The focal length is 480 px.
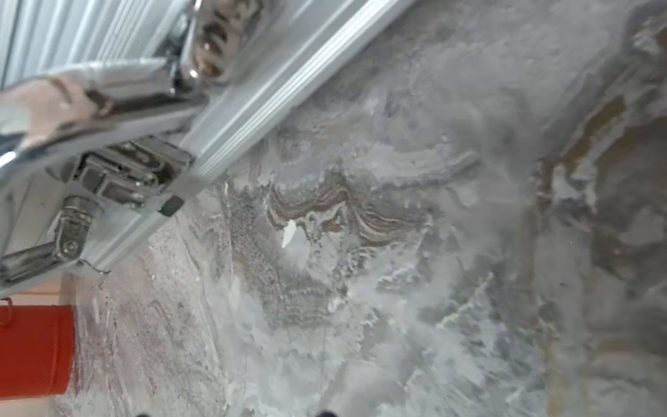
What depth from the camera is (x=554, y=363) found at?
12.7cm

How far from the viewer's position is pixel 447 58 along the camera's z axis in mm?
154

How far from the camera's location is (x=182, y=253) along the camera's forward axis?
0.292m

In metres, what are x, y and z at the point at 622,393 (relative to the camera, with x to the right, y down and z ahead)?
(0.058, 0.035, 0.117)

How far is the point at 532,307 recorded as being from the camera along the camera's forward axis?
0.430 feet

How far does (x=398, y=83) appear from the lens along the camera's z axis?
16.8 centimetres

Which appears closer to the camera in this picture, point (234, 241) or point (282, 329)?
point (282, 329)

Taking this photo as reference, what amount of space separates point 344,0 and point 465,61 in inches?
2.88

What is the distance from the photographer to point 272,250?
218 mm

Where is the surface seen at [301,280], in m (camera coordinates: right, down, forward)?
(-0.015, 0.027, 0.199)

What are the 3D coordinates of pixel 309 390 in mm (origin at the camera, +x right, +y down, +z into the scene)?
(-11, 65, 190)

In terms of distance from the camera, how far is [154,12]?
8.7 centimetres

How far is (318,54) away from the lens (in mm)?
100

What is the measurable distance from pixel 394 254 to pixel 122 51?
106 millimetres

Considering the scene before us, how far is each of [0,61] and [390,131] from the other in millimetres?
121

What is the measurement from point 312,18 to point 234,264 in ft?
0.555

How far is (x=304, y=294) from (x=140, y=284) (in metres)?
0.202

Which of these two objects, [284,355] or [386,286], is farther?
[284,355]

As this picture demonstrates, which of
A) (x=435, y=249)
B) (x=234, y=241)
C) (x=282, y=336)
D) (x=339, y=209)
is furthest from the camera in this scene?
(x=234, y=241)

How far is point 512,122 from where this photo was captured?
13.7 cm

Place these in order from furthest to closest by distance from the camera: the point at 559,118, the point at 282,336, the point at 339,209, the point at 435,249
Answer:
the point at 282,336 → the point at 339,209 → the point at 435,249 → the point at 559,118

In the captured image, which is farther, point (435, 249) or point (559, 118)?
point (435, 249)

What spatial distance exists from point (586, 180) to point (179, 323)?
0.764 ft
